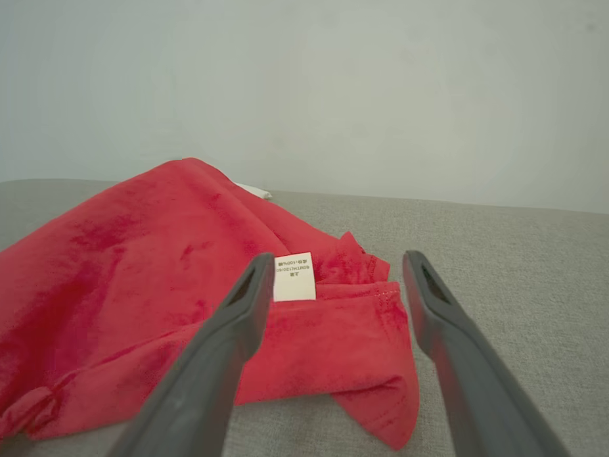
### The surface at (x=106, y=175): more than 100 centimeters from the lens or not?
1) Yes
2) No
2

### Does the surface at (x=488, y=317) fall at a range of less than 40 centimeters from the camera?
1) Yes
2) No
1

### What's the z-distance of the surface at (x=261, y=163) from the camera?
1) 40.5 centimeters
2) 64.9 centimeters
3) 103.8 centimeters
2

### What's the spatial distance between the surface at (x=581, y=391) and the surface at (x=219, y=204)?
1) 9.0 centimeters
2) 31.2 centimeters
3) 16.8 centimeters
2

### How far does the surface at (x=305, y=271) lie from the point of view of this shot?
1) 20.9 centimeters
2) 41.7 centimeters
1

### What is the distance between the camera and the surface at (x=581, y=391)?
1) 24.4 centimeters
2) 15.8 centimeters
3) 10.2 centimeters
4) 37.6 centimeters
2

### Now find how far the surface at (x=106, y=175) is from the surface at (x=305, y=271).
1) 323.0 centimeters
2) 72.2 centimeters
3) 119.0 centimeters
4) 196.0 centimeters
2

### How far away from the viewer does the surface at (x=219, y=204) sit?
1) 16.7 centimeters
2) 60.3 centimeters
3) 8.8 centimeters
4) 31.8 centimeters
4

